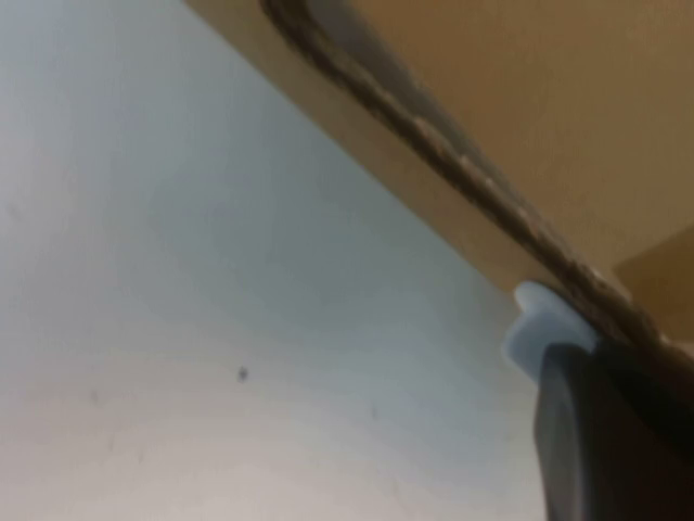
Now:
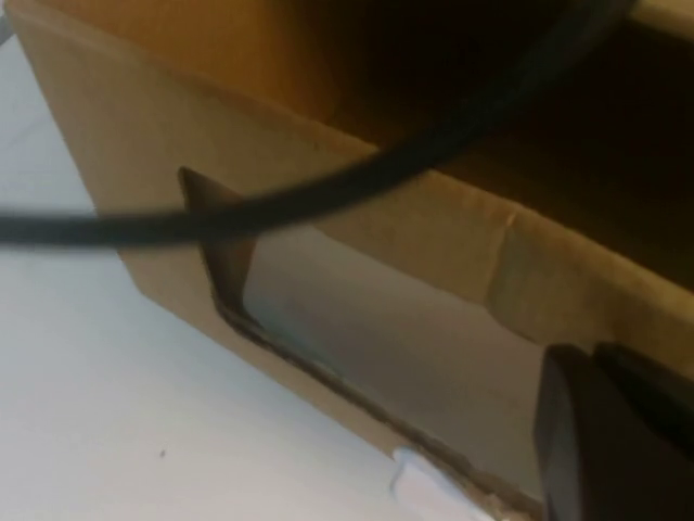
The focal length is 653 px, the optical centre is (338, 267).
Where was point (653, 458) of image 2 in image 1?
on the gripper
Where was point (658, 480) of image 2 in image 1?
on the gripper
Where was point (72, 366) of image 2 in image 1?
out of view
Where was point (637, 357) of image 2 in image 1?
on the gripper
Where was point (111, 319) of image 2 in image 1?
out of view
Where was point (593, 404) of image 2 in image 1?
on the gripper
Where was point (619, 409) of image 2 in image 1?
on the gripper
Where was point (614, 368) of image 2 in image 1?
on the gripper
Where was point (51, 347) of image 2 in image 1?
out of view
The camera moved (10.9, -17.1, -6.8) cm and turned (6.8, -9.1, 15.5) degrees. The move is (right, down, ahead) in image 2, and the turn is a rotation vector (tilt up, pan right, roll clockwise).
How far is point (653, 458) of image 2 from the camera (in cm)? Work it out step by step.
Match in image 1: it moves with the camera, so can't triangulate
Depth by eye ≈ 4.8 cm
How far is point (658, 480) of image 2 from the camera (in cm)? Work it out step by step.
Match in image 1: it moves with the camera, so can't triangulate
Depth by eye ≈ 4.5 cm
